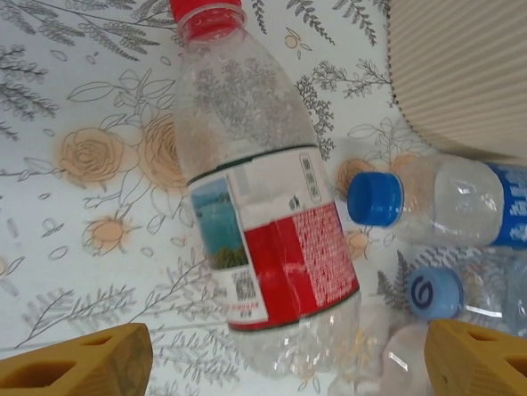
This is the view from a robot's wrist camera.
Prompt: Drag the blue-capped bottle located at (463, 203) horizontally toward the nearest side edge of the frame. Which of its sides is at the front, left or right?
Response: right

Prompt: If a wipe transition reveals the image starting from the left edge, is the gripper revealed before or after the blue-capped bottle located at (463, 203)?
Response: before

